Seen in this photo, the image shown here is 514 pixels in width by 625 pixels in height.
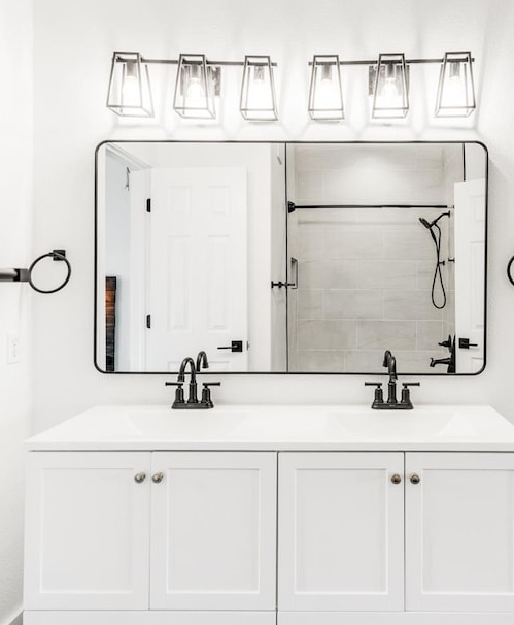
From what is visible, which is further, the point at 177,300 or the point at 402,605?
the point at 177,300

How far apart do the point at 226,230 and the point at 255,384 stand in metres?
0.62

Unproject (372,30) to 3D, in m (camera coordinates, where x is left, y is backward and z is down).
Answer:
(-0.46, -2.25, -1.11)

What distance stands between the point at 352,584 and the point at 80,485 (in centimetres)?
85

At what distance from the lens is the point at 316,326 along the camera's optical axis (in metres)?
2.23

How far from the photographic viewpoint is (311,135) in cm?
227

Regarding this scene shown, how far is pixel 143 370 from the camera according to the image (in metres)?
2.27

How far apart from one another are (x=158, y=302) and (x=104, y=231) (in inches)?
13.9

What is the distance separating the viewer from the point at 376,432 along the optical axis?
206cm

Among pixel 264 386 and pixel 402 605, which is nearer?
pixel 402 605

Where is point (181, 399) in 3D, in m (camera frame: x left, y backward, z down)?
(0.29, -2.16, 0.33)

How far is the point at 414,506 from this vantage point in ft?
5.43

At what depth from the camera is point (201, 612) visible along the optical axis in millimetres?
1670

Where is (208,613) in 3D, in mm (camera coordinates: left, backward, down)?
(142, -1669, 885)

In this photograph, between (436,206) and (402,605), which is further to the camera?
(436,206)

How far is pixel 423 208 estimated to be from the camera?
86.7 inches

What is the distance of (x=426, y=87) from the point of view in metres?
2.24

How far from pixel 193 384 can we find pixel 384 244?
92cm

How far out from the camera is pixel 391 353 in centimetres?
221

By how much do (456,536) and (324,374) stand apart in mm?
792

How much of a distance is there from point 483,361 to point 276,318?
83 centimetres
